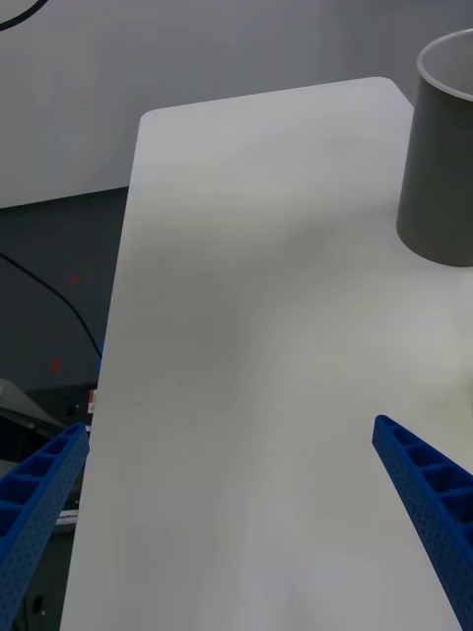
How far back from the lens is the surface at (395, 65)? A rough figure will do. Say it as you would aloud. One hundred seventy-four centimetres.
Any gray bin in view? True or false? True.
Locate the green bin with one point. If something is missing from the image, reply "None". None
